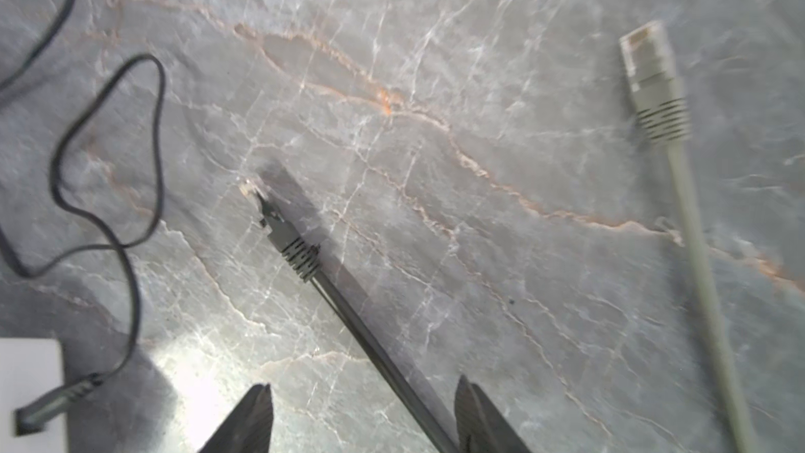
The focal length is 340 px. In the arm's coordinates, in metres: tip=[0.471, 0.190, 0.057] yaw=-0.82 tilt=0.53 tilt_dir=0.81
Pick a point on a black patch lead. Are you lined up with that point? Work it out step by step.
Black patch lead: pixel (297, 253)
Where the gripper would land: (362, 350)
Error right in the picture ≈ -0.023 m
Error up in the picture ≈ 0.037 m
Picture right, in the arm's axes = (cos(yaw), sin(yaw)) = (cos(-0.82), sin(-0.82)) = (0.682, -0.731)
Picture up, in the arm's axes = (-sin(yaw), cos(yaw)) = (0.731, 0.682)
Move = error right × picture right + error up × picture up = -0.023 × (0.682, -0.731) + 0.037 × (0.731, 0.682) = (0.011, 0.042) m
Goal = tip + move = (0.471, 0.190) + (0.011, 0.042) = (0.482, 0.232) m
Distance to move = √(0.011² + 0.042²) = 0.043 m
Lined up (within 0.02 m)? 0.043 ≥ 0.02, so no
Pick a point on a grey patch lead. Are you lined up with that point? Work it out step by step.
Grey patch lead: pixel (660, 114)
Where the gripper would land: (362, 350)
Error right in the picture ≈ 0.114 m
Error up in the picture ≈ 0.085 m
Picture right, in the arm's axes = (cos(yaw), sin(yaw)) = (cos(-0.82), sin(-0.82)) = (0.682, -0.731)
Picture up, in the arm's axes = (-sin(yaw), cos(yaw)) = (0.731, 0.682)
Move = error right × picture right + error up × picture up = 0.114 × (0.682, -0.731) + 0.085 × (0.731, 0.682) = (0.140, -0.025) m
Goal = tip + move = (0.471, 0.190) + (0.140, -0.025) = (0.611, 0.165) m
Distance to move = √(0.140² + (-0.025)²) = 0.142 m
Lined up (within 0.02 m)? 0.142 ≥ 0.02, so no
